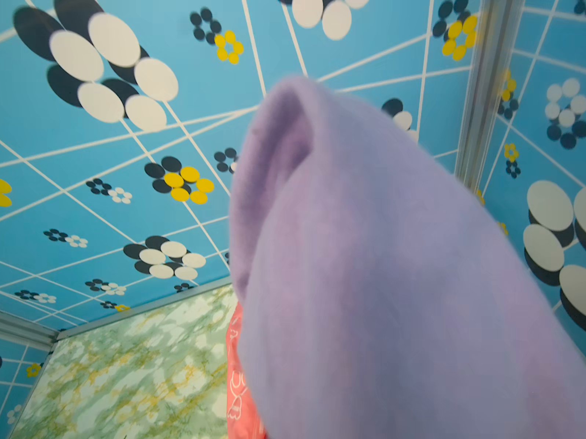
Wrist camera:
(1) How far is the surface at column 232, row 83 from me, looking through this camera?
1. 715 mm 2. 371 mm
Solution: 2.
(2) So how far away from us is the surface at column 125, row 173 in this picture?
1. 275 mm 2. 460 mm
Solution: 2.
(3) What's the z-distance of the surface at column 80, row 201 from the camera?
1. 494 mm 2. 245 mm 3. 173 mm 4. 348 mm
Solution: 1.
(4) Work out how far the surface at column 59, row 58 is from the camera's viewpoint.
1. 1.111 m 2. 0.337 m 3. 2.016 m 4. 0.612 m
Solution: 2.
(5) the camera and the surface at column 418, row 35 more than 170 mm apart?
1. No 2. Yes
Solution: 2.
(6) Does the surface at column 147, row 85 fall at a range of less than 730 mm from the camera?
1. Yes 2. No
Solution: 1.
